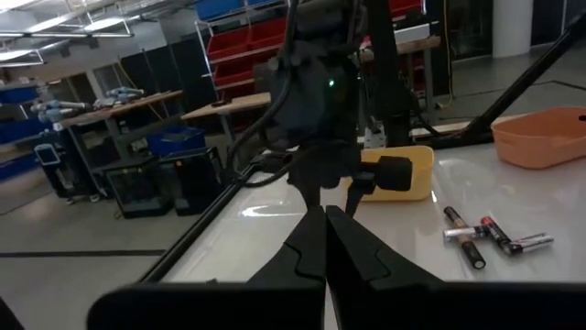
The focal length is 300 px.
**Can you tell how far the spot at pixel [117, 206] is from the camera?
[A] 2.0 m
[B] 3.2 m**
[B]

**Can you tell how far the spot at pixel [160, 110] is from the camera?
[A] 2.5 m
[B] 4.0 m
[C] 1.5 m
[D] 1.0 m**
[B]

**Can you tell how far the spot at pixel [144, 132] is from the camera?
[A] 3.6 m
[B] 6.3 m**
[A]

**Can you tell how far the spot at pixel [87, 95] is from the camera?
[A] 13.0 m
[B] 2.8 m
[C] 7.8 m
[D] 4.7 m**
[D]

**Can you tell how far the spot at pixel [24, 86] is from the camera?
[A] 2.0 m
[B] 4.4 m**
[B]

